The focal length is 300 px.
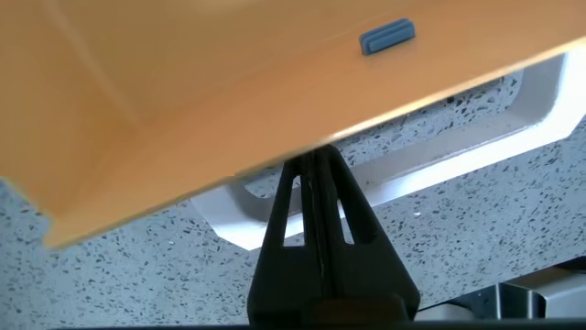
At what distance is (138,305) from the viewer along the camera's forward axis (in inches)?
7.30

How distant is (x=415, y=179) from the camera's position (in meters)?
0.12

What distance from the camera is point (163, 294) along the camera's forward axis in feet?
0.60

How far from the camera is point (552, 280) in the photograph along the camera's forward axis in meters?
0.29

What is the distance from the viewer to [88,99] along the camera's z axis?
0.11 m

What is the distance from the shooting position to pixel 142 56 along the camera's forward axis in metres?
0.11

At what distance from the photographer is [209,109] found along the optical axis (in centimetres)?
11.3

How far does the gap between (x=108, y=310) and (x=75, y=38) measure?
6.40 inches

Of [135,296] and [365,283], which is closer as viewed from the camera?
[365,283]

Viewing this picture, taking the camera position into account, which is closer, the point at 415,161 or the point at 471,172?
the point at 415,161

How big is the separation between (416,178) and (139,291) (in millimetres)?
170

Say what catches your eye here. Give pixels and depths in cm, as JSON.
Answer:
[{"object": "handle", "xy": [476, 148], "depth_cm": 11.0}]

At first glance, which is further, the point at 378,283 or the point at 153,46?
the point at 153,46

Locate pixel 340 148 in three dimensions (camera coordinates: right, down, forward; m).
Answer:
(0.026, -0.008, 0.144)

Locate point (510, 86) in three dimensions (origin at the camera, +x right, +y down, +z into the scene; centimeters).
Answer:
(10.5, -3.6, 13.8)

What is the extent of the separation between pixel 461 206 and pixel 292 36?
0.14 metres

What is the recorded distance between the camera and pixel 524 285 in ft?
0.97

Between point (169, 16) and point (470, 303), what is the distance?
1.255 feet
